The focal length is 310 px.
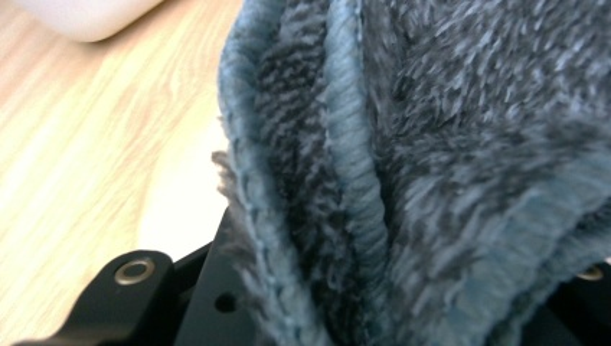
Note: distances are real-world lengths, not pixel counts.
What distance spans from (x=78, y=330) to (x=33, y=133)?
199 mm

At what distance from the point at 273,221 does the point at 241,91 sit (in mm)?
31

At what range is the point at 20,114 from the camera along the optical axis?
8.03 inches

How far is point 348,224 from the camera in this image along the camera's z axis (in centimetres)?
6.8

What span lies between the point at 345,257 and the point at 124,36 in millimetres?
217

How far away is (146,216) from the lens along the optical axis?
0.146m

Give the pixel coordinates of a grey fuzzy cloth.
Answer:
(433,179)

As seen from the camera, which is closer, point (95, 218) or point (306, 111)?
point (306, 111)

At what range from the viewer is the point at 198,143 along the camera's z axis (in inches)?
6.05

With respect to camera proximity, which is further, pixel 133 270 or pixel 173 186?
pixel 173 186

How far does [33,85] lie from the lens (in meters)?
0.213

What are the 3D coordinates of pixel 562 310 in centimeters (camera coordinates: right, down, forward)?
(5.0, 2.7, 6.0)

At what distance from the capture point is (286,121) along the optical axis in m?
0.072

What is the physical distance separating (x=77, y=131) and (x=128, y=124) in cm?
3.8

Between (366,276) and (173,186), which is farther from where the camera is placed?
(173,186)

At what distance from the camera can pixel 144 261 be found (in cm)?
6.8

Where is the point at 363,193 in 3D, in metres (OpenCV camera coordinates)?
(0.013, 0.005, 0.069)

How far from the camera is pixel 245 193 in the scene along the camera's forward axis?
0.201 feet
